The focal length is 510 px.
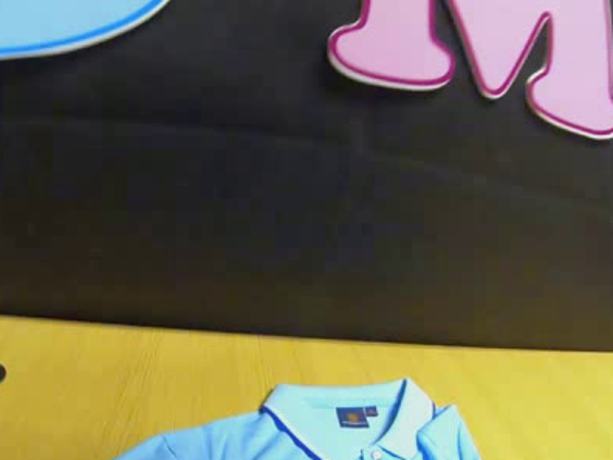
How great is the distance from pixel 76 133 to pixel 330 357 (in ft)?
1.23

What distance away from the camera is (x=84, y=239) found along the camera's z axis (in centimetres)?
45.2

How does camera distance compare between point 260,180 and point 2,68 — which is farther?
point 260,180

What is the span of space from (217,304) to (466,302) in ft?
0.95

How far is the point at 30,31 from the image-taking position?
0.33 m

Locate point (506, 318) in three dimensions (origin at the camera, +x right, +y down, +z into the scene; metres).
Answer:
(0.255, 0.105, 0.574)

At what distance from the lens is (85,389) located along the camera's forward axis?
40.3 cm

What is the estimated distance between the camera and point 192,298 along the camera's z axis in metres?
0.51

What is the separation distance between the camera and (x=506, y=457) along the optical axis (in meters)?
0.40

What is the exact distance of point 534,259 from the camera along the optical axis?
534 mm

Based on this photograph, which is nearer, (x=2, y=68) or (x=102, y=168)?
(x=2, y=68)

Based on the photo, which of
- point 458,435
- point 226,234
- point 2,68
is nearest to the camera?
point 2,68

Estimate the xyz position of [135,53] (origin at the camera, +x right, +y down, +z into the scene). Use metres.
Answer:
(-0.125, -0.169, 0.370)

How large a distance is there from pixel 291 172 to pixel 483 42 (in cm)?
24.0

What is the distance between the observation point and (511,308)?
1.862 ft

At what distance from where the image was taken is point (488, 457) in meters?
0.40

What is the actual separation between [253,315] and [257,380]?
0.09 m

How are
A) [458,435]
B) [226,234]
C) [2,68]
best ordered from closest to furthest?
[2,68] < [458,435] < [226,234]

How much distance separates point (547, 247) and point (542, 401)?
191mm

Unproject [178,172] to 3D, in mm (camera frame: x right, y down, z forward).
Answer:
(-111, -60, 432)

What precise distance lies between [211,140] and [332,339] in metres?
0.30

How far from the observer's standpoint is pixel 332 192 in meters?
0.47
